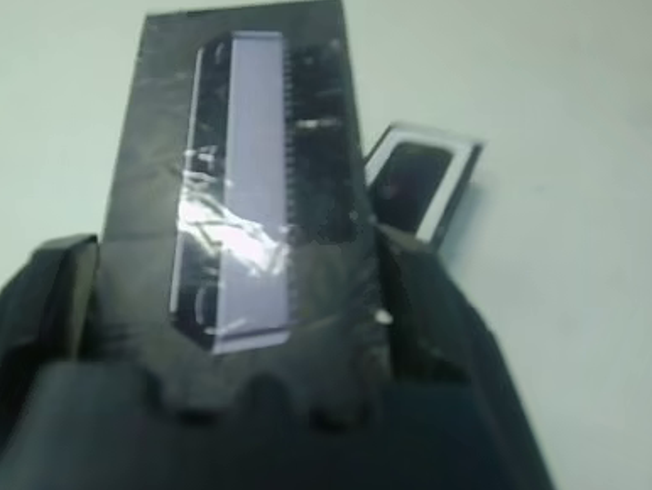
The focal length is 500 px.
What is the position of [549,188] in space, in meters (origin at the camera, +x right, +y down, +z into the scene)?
(0.118, -0.030, 0.300)

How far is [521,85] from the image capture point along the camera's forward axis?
382mm

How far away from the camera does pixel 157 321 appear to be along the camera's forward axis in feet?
0.275

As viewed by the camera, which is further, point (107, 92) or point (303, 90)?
point (107, 92)

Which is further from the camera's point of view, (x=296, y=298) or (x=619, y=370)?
(x=619, y=370)

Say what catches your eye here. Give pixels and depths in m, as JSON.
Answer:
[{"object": "box", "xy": [424, 178], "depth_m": 0.268}, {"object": "lid", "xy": [257, 164], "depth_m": 0.106}]

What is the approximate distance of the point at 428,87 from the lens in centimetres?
37.7

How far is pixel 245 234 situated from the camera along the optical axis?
0.096 metres

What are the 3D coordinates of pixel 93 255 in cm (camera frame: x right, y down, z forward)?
(-4.7, 0.2, 9.6)

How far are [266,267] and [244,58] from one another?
5.9cm

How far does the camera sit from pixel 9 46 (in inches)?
15.90

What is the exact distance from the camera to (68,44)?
0.410m

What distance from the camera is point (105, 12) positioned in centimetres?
46.0

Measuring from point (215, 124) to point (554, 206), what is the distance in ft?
0.743

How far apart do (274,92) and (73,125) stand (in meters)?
0.261

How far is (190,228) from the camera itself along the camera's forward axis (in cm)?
9.6

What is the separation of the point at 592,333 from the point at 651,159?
0.144 metres

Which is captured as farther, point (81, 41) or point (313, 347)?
point (81, 41)
